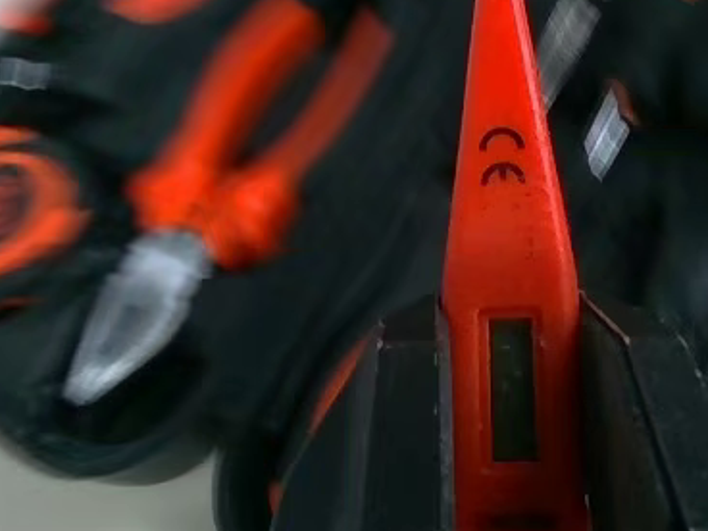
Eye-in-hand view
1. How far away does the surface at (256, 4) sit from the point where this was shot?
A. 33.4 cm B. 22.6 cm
B
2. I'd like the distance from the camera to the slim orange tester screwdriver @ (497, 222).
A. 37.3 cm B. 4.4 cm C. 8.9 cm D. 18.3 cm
C
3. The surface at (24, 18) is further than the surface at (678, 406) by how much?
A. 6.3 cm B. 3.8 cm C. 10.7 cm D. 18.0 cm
D
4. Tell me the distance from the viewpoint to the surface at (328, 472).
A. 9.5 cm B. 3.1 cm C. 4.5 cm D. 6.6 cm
D
